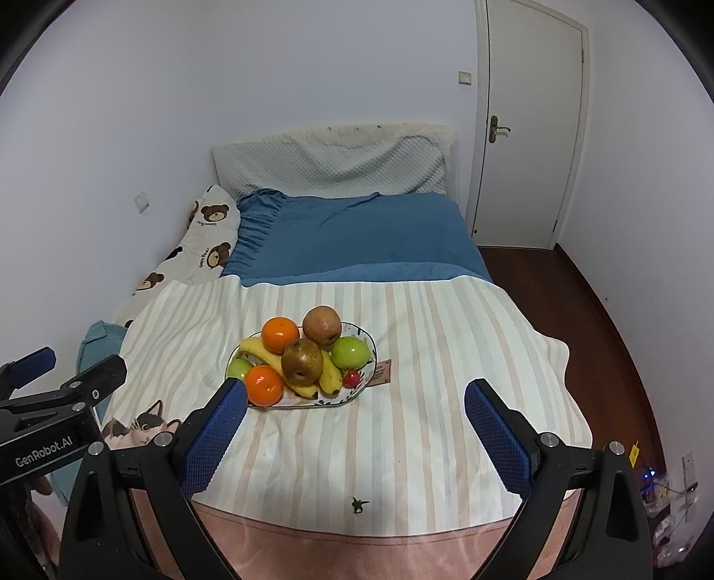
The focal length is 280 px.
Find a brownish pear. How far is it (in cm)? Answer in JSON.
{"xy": [302, 360], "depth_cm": 37.3}
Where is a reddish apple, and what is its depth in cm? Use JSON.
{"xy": [321, 325], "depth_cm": 42.9}
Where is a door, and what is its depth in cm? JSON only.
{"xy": [531, 125], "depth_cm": 126.1}
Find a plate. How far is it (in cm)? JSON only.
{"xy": [367, 336], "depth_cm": 46.1}
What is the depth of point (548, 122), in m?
1.21
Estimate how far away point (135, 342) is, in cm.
50.0
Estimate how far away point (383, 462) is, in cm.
31.1
